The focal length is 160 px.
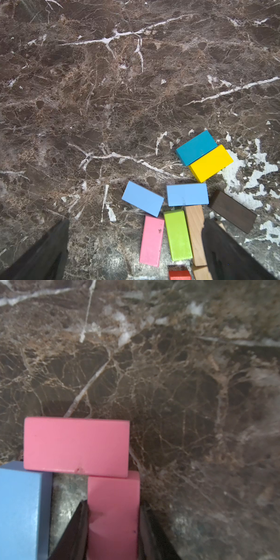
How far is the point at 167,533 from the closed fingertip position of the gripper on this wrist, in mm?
37

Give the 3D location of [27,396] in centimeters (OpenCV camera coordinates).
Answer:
(-7.6, -1.5, 9.3)

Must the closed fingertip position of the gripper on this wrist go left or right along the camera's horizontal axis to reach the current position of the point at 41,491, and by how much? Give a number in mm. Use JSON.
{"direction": "left", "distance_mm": 40}

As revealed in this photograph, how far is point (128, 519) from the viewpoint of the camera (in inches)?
3.33

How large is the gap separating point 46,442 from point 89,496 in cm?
3.7

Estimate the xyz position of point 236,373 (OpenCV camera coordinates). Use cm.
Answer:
(5.4, -2.5, 10.2)

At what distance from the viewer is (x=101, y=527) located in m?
0.083

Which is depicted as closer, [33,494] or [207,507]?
[33,494]

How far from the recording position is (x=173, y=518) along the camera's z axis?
0.336 feet

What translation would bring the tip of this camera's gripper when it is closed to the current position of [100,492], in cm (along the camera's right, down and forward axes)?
(-0.5, -1.4, -1.0)

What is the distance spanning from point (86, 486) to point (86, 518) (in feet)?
0.068

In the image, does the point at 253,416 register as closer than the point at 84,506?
No

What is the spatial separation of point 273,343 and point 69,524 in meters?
0.142

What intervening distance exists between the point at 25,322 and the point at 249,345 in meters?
0.138

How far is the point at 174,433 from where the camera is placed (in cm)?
10.1

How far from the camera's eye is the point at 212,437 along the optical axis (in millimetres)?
103

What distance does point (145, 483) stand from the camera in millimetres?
100

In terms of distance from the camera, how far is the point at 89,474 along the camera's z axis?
0.084 m

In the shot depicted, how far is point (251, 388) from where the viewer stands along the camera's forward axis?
4.06 inches

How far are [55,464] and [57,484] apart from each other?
0.023 m

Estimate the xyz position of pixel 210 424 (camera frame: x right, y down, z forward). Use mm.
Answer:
(41, 3, 102)

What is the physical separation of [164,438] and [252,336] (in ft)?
0.241

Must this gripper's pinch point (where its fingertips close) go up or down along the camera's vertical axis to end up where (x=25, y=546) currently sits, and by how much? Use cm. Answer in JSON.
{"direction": "down", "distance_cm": 1.9}

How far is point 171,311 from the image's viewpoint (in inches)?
3.89

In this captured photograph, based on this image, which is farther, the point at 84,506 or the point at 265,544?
the point at 265,544
